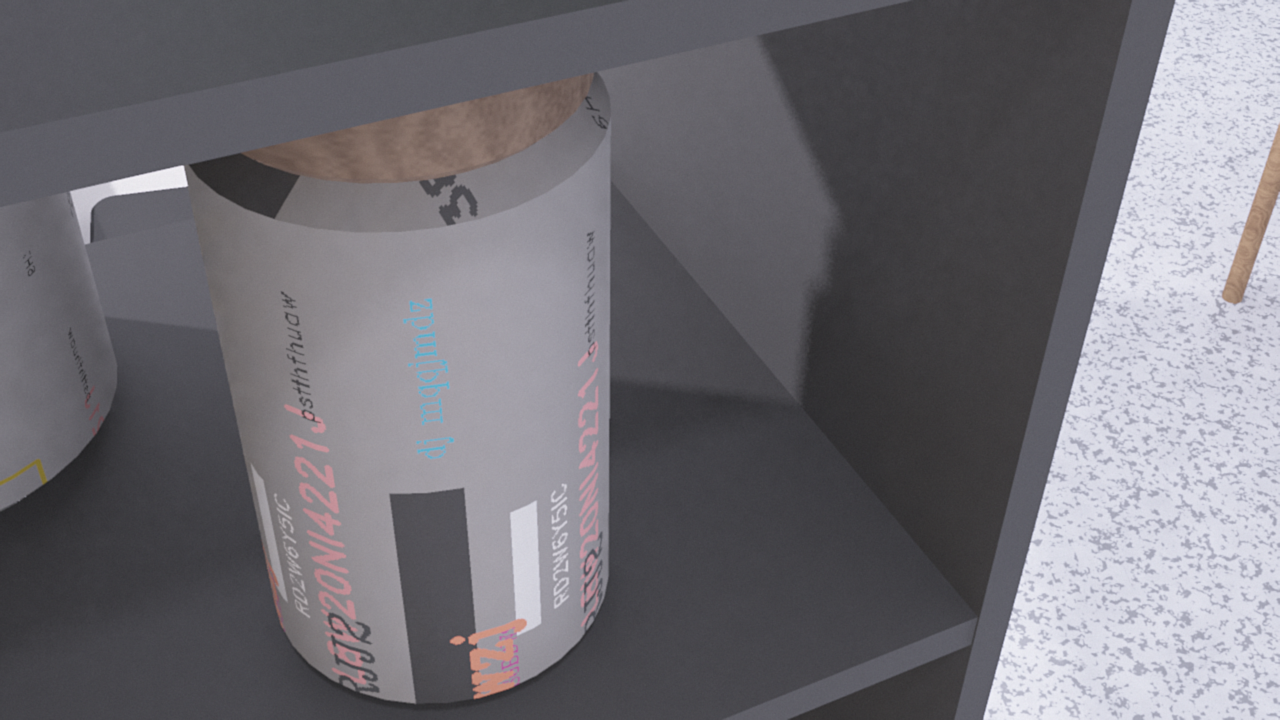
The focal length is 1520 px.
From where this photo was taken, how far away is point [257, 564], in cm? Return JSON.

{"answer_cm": 31.1}

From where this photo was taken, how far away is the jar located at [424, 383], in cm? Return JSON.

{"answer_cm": 22.8}

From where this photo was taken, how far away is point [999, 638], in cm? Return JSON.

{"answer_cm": 31.2}

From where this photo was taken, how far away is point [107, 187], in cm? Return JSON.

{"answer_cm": 69.6}

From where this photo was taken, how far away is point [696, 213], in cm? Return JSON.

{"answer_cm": 37.4}

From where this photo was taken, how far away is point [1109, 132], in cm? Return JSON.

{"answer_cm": 23.1}

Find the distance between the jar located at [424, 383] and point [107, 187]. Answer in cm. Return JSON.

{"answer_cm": 52.0}

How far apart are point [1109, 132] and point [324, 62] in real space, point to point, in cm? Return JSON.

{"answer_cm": 12.4}

